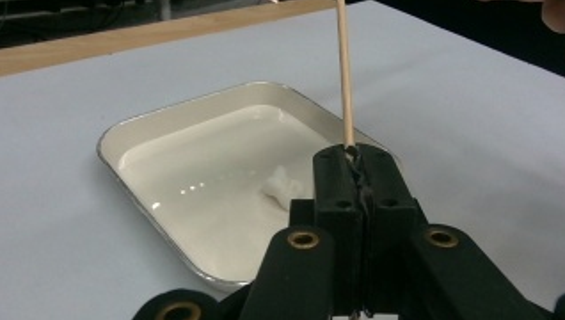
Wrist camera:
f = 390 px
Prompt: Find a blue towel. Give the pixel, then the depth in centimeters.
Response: I can't answer that: there isn't a blue towel in the photo.

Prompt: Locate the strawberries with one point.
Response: This photo doesn't show any strawberries.

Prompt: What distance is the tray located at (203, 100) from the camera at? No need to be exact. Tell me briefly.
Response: That's 29 cm.

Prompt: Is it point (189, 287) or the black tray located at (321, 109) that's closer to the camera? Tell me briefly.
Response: I don't see the black tray anywhere in the frame.

